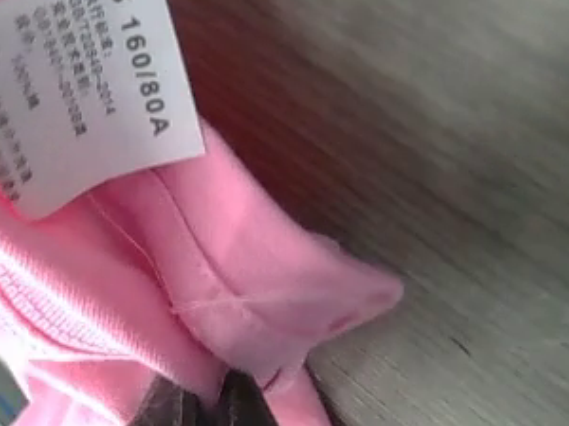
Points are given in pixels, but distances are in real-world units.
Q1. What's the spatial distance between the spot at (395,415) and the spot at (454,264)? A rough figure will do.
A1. I'd say 48 mm.

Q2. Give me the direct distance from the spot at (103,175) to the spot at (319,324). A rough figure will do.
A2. 47 mm or so.

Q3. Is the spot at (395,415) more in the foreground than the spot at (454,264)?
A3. No

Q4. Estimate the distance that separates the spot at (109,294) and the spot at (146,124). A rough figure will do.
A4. My estimate is 31 mm.

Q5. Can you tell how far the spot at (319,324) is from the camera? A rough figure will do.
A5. 135 mm, roughly.

